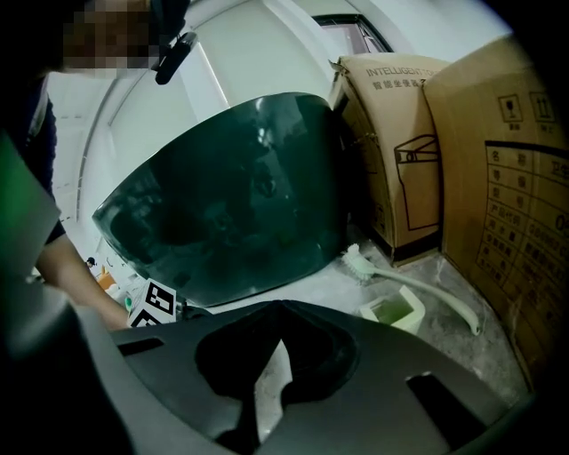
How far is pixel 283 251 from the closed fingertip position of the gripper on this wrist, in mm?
266

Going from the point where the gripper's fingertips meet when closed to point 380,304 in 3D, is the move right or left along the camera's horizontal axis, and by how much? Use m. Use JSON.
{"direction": "right", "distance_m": 0.200}

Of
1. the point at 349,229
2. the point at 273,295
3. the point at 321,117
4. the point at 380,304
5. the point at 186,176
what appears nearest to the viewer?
the point at 380,304

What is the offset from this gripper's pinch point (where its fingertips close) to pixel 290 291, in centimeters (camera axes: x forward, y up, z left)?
(32.6, -15.0, -2.3)

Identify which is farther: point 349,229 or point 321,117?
point 349,229

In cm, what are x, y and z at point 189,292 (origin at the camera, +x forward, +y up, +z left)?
(39.3, -21.9, 33.8)

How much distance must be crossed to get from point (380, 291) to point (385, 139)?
0.349 meters

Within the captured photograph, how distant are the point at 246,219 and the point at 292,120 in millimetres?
251

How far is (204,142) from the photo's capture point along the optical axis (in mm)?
230

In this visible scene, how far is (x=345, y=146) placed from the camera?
38.0cm

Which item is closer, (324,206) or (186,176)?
(186,176)

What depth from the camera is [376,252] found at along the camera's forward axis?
40.9cm

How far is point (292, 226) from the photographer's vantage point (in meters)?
0.343

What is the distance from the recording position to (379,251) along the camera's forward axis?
1.336 ft

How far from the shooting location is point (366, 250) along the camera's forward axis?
0.442m

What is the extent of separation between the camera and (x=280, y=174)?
0.286m

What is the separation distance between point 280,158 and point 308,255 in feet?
0.903

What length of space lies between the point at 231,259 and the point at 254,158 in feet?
0.875

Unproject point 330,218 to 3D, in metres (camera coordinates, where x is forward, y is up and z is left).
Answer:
(0.365, 0.036, -0.126)

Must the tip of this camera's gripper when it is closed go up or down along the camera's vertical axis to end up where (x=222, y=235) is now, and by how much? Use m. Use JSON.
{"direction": "up", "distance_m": 0.043}

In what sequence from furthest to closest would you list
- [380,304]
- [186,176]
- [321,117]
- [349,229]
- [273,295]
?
[349,229] → [273,295] → [321,117] → [186,176] → [380,304]

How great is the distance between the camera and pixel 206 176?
0.258 metres

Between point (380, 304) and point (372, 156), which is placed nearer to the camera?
point (380, 304)

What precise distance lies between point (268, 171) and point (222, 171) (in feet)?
0.323

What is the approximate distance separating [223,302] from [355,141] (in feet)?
2.229

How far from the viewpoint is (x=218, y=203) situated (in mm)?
287

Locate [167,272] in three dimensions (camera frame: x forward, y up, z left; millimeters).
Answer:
(336, -132, 374)
